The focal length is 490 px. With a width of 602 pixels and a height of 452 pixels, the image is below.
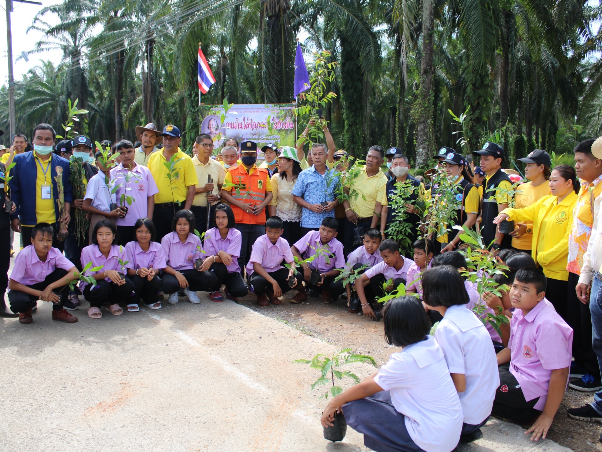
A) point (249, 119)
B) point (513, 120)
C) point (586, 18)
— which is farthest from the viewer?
point (513, 120)

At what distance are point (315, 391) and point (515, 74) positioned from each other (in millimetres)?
23388

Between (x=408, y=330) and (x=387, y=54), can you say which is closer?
(x=408, y=330)

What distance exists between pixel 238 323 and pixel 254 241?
190cm

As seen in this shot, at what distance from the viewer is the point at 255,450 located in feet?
9.63

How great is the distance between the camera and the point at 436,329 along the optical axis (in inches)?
107

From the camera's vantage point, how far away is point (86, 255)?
5.28 meters

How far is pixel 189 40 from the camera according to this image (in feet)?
55.9

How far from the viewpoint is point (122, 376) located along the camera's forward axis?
384 cm

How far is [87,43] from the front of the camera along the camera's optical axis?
28790 millimetres

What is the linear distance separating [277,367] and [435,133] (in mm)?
24781

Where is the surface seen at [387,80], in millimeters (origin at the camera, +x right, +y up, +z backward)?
(6082, 10260, -34367)

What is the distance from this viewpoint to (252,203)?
6.65 m

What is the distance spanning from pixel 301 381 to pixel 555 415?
1.83 m

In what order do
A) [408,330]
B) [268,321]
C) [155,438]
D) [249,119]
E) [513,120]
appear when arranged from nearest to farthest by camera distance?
[408,330] < [155,438] < [268,321] < [249,119] < [513,120]

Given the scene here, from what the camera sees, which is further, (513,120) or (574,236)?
(513,120)

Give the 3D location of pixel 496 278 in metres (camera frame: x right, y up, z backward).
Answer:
(1.57, -0.42, -3.88)

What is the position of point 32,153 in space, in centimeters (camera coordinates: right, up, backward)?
(-298, 81, -549)

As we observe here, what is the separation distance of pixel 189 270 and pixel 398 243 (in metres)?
2.57

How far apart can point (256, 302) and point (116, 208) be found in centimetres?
204

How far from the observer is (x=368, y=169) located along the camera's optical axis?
21.3ft

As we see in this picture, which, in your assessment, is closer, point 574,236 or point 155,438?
point 155,438

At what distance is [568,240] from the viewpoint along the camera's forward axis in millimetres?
3973
